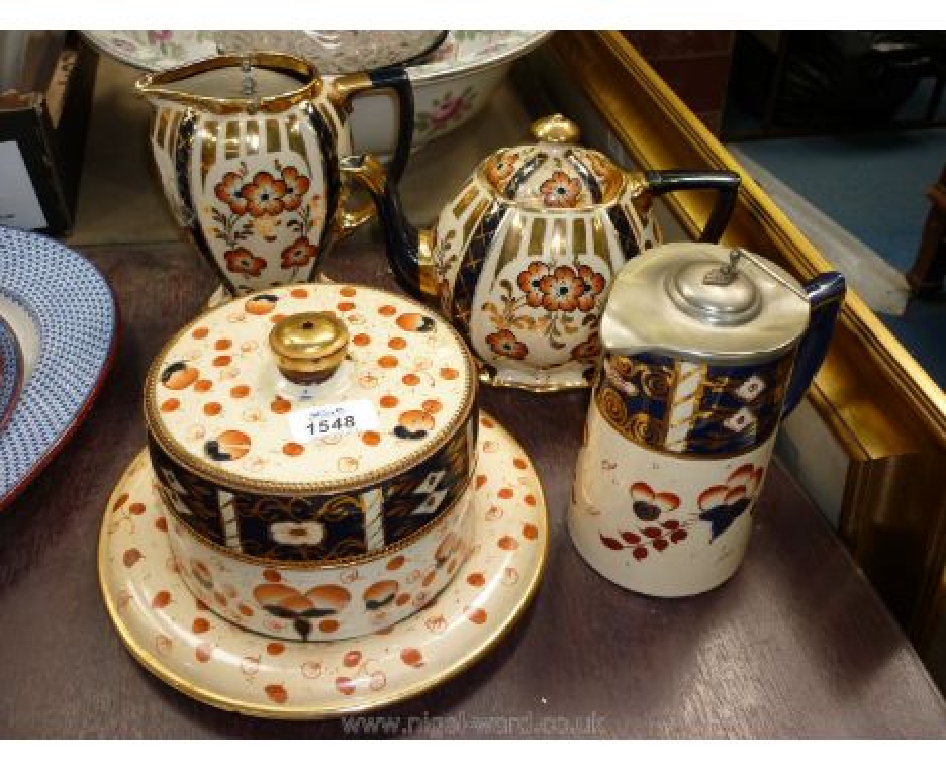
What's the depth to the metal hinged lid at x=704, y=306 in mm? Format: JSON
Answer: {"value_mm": 801}
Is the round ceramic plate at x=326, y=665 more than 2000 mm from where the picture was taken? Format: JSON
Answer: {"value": false}
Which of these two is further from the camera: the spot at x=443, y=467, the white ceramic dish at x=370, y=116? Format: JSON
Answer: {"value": "white ceramic dish at x=370, y=116"}
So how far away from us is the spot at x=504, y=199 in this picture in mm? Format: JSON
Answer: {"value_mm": 949}
